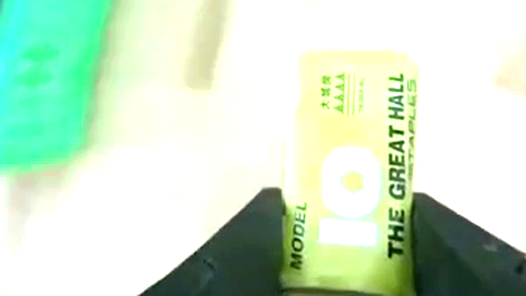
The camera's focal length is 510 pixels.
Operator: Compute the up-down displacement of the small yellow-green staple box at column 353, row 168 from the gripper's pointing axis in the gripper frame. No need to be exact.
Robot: Roughly 13 millimetres up.
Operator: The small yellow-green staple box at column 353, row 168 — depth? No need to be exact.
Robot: The small yellow-green staple box at column 353, row 168 sits about 99 millimetres away.
